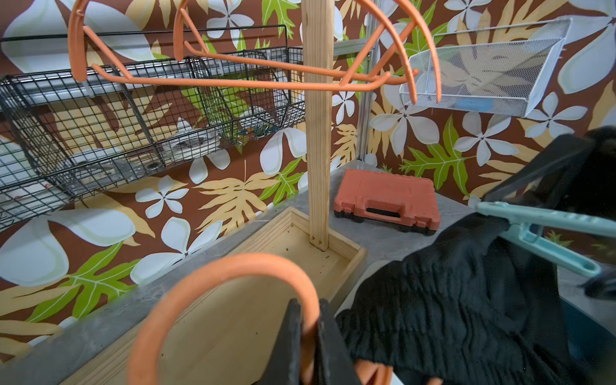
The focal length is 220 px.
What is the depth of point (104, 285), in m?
0.468
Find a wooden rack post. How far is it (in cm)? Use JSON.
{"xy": [323, 27], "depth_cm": 29.2}
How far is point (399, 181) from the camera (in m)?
0.659
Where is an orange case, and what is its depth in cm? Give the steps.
Pixel: (386, 197)
Edges: (337, 193), (437, 208)
Size in the image = sqrt((437 - 337)^2 + (208 - 193)^2) = 101 px
Real size ≈ 26.0 cm
Depth = focal length * real size / size in the image = 220 * 26.0 / 101 = 56.6 cm
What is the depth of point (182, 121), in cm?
44.8
